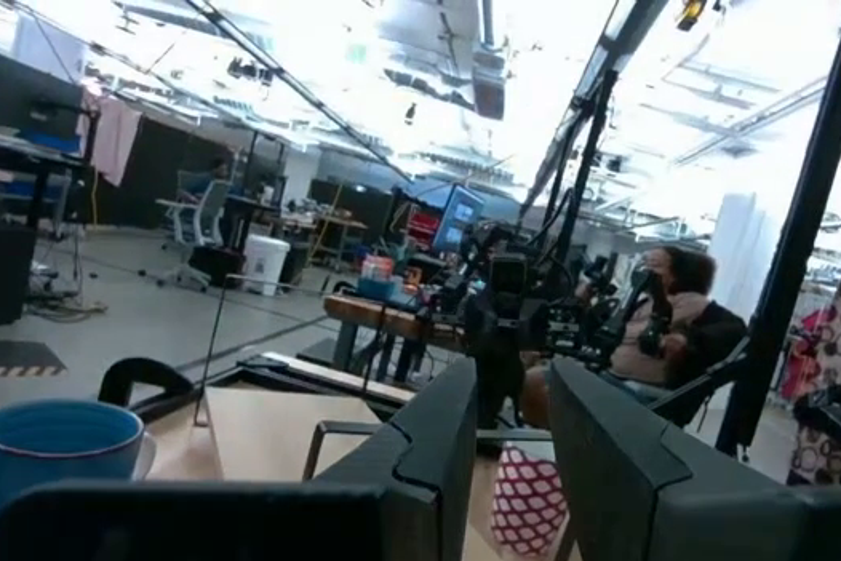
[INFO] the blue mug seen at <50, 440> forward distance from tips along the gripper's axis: 20.0 cm.
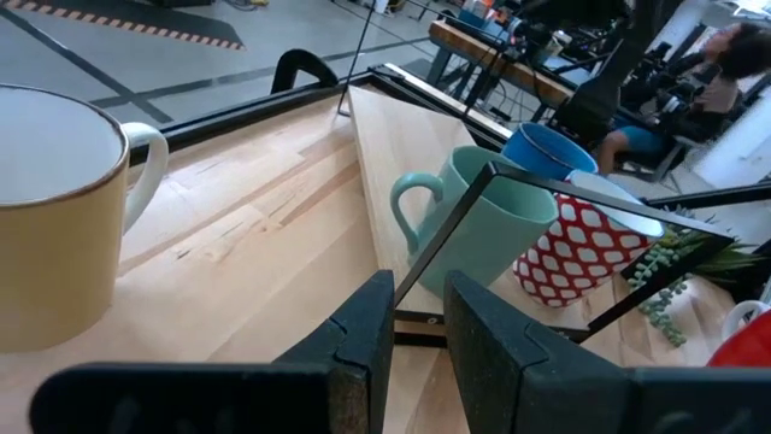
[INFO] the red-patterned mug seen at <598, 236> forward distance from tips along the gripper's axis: 17.6 cm.
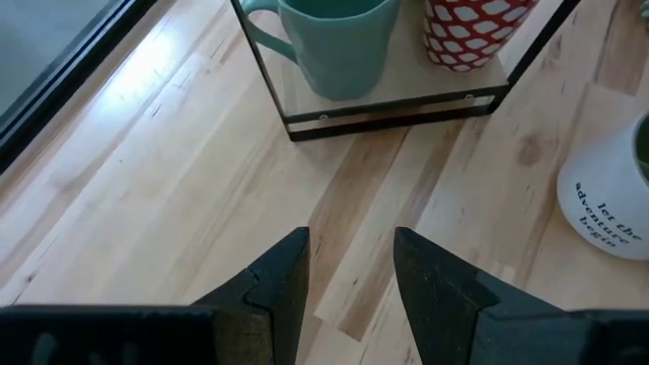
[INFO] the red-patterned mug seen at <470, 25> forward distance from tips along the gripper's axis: 16.1 cm.
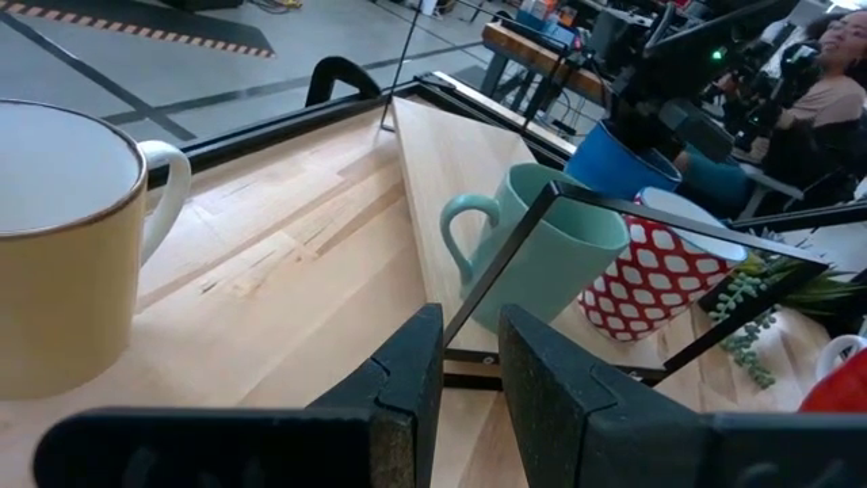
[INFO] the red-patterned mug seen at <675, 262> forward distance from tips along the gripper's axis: 17.6 cm.
